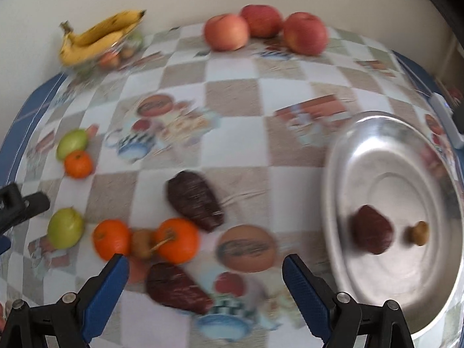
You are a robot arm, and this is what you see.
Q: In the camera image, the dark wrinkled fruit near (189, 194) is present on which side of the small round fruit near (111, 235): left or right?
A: right
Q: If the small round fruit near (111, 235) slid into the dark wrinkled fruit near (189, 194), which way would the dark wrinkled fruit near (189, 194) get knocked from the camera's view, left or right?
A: right
